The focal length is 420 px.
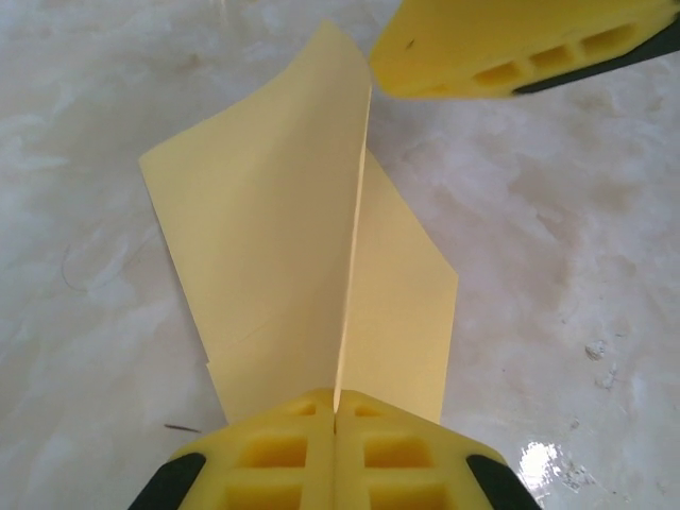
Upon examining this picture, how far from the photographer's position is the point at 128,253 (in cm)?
14.6

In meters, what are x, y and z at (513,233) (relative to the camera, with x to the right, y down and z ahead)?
(0.076, -0.011, 0.176)

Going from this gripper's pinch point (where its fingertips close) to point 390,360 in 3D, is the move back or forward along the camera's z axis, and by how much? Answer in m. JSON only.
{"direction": "forward", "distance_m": 0.045}

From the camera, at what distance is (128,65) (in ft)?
0.65

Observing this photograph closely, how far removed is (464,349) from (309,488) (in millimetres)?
101

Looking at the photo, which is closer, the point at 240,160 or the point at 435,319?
the point at 435,319

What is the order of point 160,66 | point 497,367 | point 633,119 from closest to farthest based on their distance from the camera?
point 497,367 → point 160,66 → point 633,119

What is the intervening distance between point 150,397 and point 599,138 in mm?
241

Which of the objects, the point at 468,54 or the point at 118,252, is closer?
the point at 468,54

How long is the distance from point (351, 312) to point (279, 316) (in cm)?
2.5

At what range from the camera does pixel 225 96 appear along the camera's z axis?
196 millimetres

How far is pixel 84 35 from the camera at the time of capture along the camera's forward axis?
0.670 ft

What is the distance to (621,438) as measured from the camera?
136 mm

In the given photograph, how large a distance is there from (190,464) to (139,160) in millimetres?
140

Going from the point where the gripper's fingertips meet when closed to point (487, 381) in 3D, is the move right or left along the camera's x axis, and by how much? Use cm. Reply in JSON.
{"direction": "right", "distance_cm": 5.1}

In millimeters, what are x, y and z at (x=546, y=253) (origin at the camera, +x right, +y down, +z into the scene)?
(89, -2, 173)

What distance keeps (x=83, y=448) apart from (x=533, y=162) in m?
0.21

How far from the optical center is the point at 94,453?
0.11 metres

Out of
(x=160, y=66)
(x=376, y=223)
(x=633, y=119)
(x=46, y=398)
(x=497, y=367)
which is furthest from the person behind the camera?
(x=633, y=119)

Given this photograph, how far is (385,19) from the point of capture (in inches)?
9.89

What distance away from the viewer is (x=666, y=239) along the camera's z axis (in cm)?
18.7

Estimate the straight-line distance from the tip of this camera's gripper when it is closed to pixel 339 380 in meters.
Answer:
0.04

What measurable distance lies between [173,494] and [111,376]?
0.08 metres

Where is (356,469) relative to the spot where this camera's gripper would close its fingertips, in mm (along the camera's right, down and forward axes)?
(3, -4, -33)

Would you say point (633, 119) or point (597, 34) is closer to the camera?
point (597, 34)

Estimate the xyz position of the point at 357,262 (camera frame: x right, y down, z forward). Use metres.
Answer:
(0.009, 0.002, 0.157)

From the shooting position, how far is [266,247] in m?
0.15
